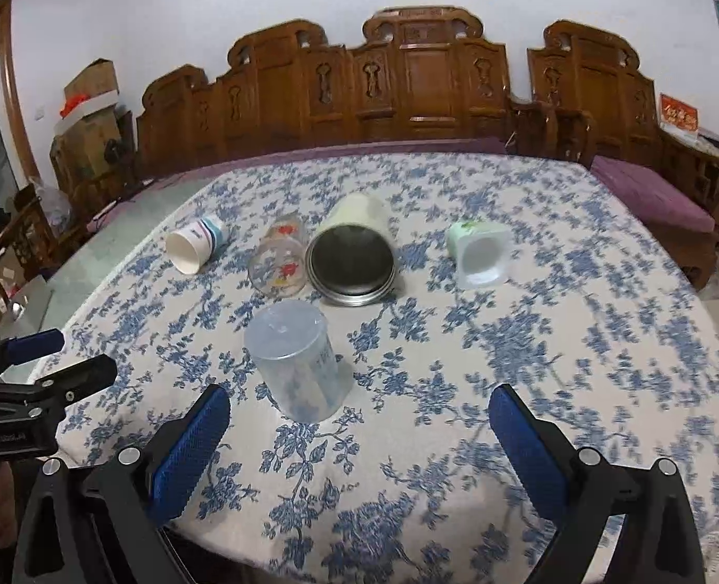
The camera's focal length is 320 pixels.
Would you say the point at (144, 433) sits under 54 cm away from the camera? Yes
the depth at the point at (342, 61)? 117.3 cm
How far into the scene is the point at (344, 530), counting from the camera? 16.6 cm
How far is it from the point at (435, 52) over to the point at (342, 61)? 41.6 cm
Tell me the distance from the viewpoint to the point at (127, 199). 137.8 cm
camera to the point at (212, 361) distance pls 29.4 cm
